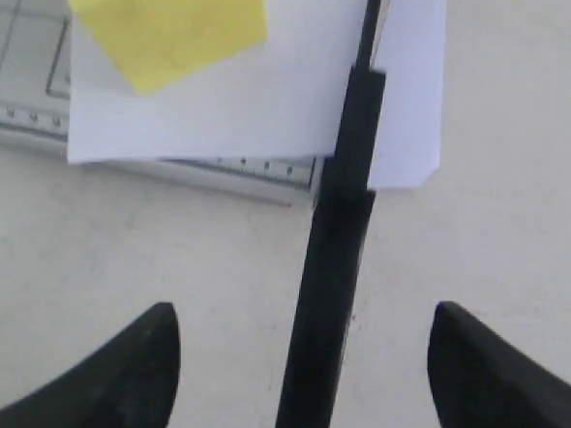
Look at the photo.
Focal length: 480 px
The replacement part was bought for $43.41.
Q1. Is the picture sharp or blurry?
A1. somewhat blurry

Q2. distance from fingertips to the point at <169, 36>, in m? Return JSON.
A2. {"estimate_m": 0.125}

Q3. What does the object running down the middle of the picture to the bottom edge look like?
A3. a long black bar or handle

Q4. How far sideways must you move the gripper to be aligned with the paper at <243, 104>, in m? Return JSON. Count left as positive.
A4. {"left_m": 0.026}

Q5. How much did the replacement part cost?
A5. $43.41

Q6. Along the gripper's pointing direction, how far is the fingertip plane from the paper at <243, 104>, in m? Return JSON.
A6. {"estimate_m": 0.106}

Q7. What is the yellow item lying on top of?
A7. a white sheet of paper

